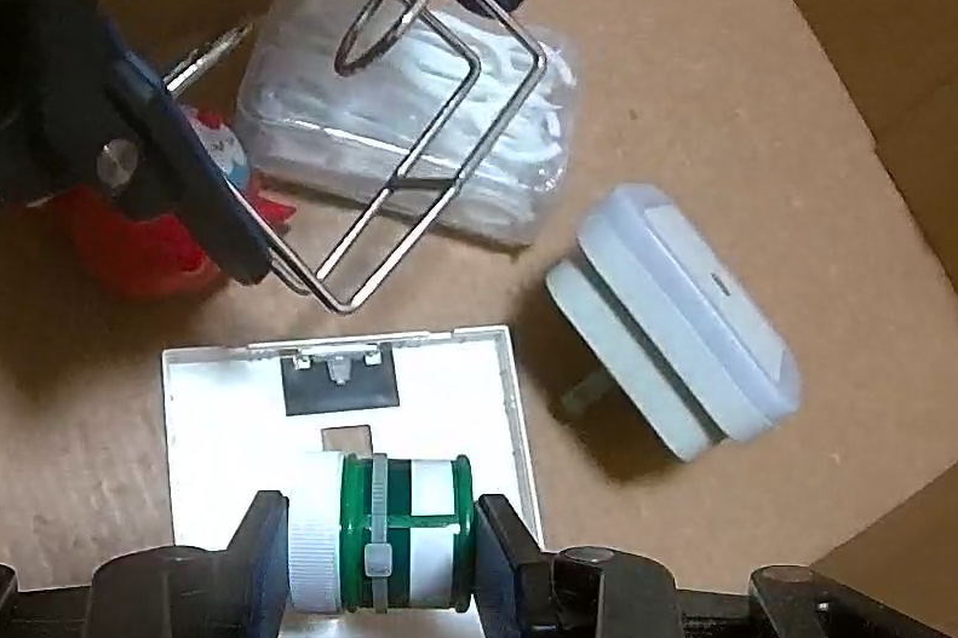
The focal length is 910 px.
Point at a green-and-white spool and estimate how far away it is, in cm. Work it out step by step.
Location: (379, 534)
Endpoints: (381, 455), (381, 610)
Apparent span = 610 - 455 = 155 px
Physical span ≈ 2.3 cm
Distance from the camera = focal length × physical span / apparent span = 910 × 2.3 / 155 = 13.5 cm
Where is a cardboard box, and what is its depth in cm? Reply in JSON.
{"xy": [856, 10], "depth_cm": 24.9}
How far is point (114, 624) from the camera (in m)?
0.079
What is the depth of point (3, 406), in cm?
19.6
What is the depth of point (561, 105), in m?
0.217
